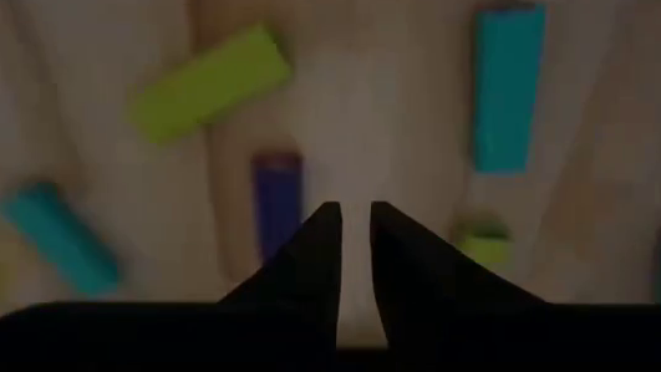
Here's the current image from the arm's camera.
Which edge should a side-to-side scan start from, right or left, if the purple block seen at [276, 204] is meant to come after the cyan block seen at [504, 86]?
Right
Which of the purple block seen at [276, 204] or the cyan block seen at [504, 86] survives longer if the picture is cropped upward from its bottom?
The cyan block
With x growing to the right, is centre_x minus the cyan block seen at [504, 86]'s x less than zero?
Yes
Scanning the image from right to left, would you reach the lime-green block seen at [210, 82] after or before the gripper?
After
